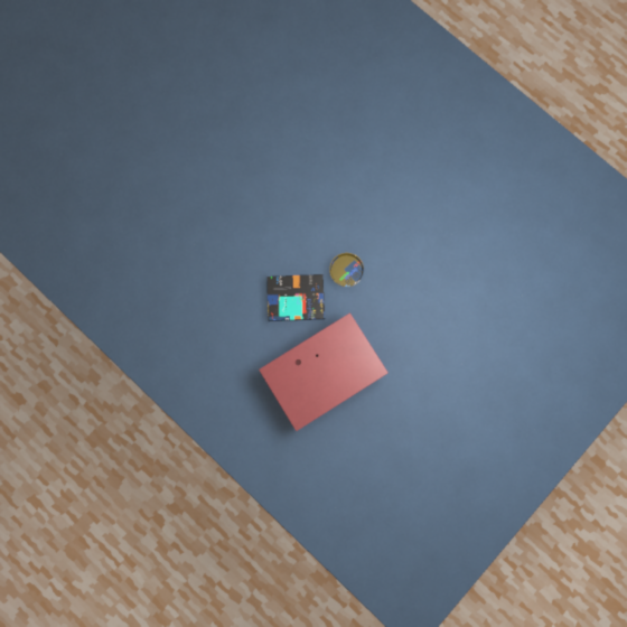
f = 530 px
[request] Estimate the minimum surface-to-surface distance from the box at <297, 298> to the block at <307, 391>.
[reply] 0.020m
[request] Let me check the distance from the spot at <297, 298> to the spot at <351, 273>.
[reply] 0.120m
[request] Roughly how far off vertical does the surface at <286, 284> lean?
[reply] 90°
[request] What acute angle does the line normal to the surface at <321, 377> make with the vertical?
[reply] 0°
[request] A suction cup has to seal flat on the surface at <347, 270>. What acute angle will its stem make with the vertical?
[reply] 0°
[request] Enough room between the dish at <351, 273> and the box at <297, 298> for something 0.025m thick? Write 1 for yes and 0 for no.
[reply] 0
